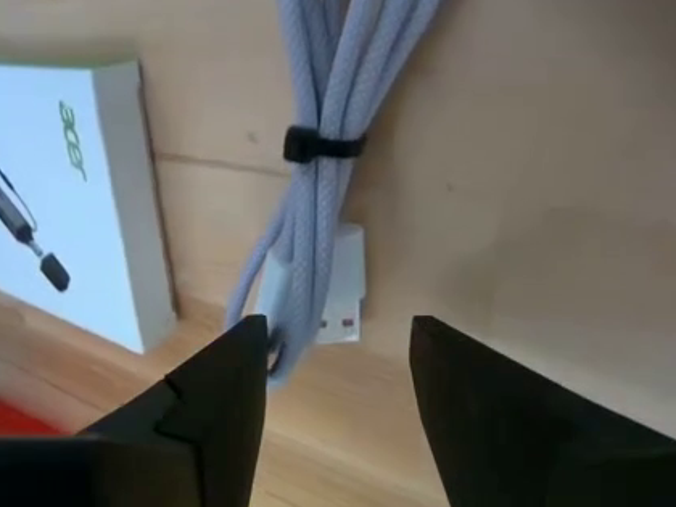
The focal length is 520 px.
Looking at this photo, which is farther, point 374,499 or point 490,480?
point 374,499

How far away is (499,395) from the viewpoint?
0.238ft

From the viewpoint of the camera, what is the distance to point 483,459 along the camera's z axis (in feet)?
0.251

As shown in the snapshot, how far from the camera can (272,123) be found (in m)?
0.119

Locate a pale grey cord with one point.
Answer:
[332, 97]

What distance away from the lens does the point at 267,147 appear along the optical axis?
0.123 metres

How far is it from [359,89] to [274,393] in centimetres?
10.1

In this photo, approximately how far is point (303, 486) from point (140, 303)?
0.082 m

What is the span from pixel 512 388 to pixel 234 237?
0.289 feet

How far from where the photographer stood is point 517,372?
0.080 meters

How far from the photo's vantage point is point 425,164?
0.106 m

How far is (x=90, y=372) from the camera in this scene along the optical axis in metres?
0.217

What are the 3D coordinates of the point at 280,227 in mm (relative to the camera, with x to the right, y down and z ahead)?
(-13, -6, 116)

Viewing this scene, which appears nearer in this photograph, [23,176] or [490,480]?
[490,480]

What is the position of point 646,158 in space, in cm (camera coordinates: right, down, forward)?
(5.0, -1.5, 8.8)

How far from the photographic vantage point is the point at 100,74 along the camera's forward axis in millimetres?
121

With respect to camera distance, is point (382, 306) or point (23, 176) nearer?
point (382, 306)

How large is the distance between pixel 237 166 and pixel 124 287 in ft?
0.166
